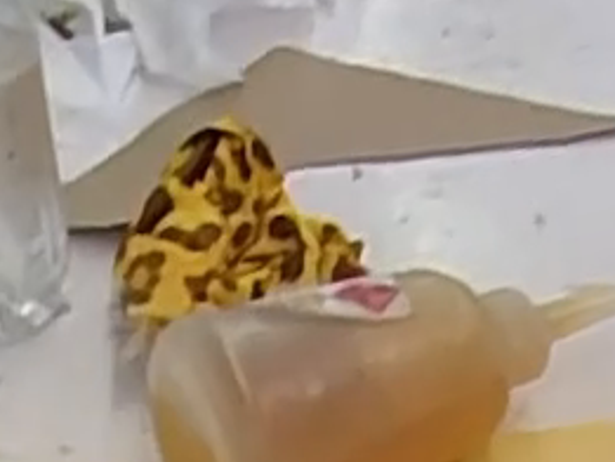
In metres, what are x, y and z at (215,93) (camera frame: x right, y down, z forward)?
(-0.042, -0.064, 0.671)

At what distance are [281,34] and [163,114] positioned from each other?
81 millimetres

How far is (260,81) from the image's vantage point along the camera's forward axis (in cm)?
67.4

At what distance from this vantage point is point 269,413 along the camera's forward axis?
0.392 m

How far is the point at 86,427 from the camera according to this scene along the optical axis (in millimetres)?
468

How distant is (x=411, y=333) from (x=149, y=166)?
248 mm

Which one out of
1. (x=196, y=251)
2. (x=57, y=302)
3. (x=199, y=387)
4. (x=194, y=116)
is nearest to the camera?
(x=199, y=387)

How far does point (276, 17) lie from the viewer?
70.1 centimetres

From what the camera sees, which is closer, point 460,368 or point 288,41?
point 460,368

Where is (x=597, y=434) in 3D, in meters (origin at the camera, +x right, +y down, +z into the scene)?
(0.088, 0.062, 0.450)

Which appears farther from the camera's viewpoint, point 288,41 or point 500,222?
point 288,41

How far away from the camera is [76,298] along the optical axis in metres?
0.534

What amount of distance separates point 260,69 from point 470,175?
142 mm

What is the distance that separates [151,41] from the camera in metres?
0.695

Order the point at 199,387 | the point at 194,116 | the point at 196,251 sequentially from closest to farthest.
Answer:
the point at 199,387 < the point at 196,251 < the point at 194,116

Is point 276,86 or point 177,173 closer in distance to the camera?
point 177,173

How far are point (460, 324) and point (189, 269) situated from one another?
93 millimetres

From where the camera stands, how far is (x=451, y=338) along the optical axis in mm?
421

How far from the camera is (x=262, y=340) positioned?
39.1 centimetres

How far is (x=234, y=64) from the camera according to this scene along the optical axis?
0.688 meters

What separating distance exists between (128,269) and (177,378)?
0.291ft

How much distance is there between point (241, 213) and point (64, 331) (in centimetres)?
8.0

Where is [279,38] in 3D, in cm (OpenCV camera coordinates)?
(-1.4, -9.3, 70.4)
